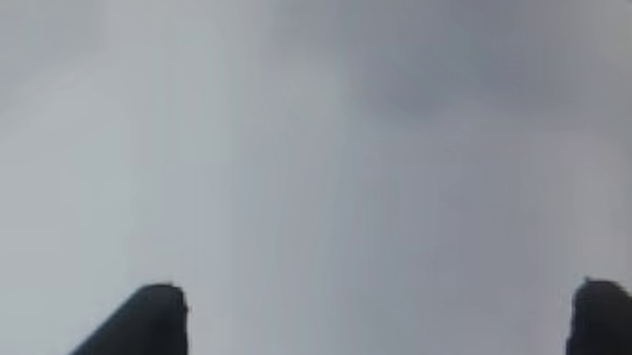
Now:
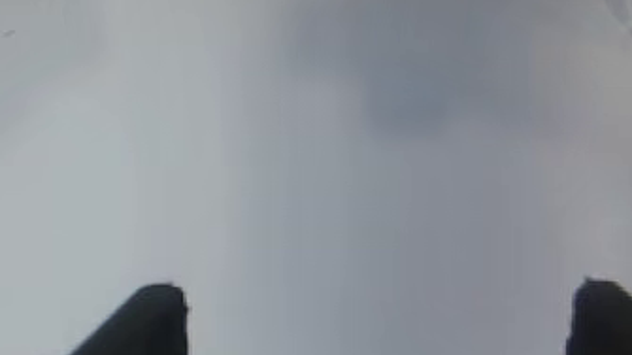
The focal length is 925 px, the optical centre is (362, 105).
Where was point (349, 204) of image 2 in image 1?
[346, 173]
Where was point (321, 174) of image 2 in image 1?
[318, 143]
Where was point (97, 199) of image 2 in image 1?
[93, 169]
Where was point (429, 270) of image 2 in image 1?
[426, 238]
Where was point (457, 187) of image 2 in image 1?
[454, 155]
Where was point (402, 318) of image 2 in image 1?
[400, 286]
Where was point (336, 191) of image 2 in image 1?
[333, 160]
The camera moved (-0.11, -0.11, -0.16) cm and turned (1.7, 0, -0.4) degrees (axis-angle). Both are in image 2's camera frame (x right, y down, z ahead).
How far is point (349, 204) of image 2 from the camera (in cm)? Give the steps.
Match in image 1: (346, 173)
Lens distortion: small
Corrected for the turn = (346, 173) rotated by (-1.7, 0, 0.4) degrees = (345, 201)
Parallax in x = 345 - 349 = -4 px, too small to triangulate
Estimated depth ≈ 26.0 cm
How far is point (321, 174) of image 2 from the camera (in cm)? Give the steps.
Match in image 1: (318, 143)
Lens distortion: small
Corrected for the turn = (318, 143) rotated by (-1.7, 0, 0.4) degrees = (318, 170)
Parallax in y = 170 - 174 = -4 px, too small to triangulate
Estimated depth ≈ 25.9 cm
